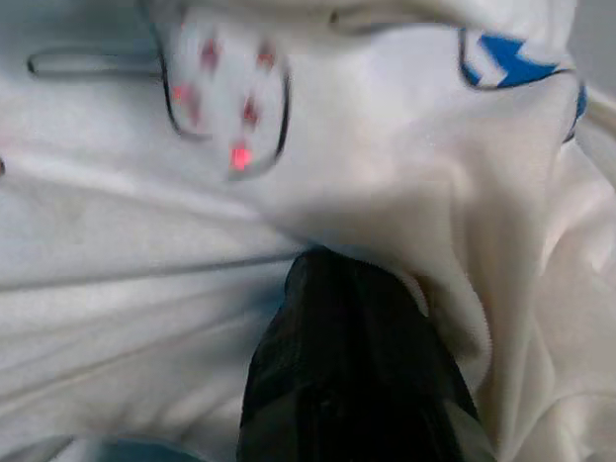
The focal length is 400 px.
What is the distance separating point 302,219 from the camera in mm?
83

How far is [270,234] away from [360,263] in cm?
2.1

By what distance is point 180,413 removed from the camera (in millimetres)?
90

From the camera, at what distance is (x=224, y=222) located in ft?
0.28

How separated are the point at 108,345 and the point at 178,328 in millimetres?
16

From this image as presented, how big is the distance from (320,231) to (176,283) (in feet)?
0.12

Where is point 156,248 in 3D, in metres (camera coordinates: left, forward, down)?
(0.034, 0.088, 0.004)

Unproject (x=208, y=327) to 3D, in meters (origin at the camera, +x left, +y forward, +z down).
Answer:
(0.024, 0.097, 0.023)

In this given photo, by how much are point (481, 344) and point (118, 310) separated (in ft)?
0.26

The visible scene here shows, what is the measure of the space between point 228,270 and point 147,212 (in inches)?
0.86

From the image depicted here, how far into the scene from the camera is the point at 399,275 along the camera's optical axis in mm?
75

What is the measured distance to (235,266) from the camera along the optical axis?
0.09 meters

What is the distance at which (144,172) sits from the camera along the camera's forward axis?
0.08 meters

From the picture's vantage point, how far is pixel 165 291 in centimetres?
9.5

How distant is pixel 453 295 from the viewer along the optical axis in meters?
0.07

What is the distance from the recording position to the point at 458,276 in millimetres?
74

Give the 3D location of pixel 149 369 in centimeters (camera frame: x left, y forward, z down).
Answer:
(3.8, 9.6, 3.3)
